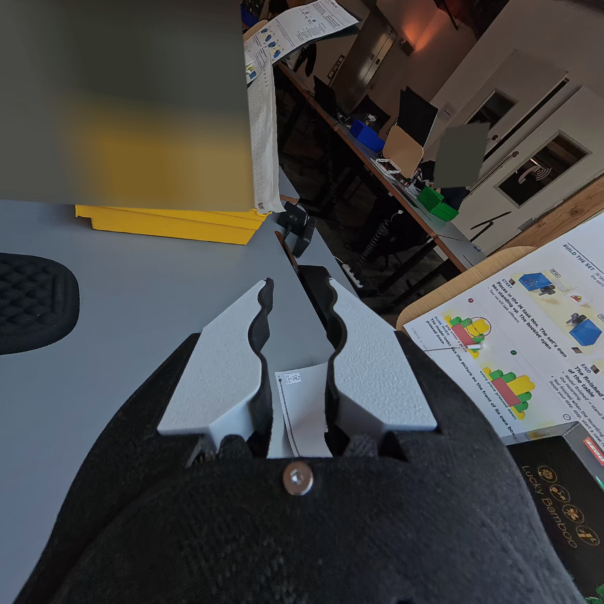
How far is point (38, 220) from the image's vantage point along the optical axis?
0.36 m

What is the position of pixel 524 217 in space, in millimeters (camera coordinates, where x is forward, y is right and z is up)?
(3464, 3043, 1150)

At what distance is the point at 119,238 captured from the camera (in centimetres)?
40.7

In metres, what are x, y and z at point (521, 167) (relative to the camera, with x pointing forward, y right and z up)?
(3.459, 2.995, 1.840)

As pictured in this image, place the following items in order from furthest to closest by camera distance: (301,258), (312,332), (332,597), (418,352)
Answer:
(301,258) > (312,332) > (418,352) > (332,597)

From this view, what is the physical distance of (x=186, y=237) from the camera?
47.4 cm

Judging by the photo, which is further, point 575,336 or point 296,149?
point 296,149

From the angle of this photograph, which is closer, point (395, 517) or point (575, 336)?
point (395, 517)

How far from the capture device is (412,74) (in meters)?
4.56

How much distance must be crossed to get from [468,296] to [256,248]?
16.49 inches

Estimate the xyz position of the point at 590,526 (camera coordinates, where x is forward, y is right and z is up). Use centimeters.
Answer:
(19.5, 22.2, -17.3)

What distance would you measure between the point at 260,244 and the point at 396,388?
1.822ft

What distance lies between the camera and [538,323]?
0.33 m

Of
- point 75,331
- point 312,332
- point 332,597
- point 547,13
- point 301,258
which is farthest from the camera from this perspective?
point 547,13

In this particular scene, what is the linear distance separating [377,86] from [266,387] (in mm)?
6428

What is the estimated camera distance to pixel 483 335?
0.36 meters

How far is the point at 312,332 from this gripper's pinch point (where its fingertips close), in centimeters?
36.4

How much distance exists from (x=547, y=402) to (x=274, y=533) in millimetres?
424

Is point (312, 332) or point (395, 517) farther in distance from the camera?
point (312, 332)

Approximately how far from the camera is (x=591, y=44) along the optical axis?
2937 mm

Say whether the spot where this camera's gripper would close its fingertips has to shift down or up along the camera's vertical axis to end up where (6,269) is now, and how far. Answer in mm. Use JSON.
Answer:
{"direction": "up", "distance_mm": 24}

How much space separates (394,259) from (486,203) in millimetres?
2061

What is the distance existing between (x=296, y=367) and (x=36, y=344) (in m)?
0.33

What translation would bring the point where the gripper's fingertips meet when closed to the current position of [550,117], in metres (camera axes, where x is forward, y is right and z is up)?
(3.071, 3.170, 2.330)

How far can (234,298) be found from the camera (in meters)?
0.46

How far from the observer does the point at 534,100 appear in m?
3.33

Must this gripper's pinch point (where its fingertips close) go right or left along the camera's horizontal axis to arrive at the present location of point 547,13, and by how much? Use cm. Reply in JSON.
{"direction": "right", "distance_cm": 308.9}
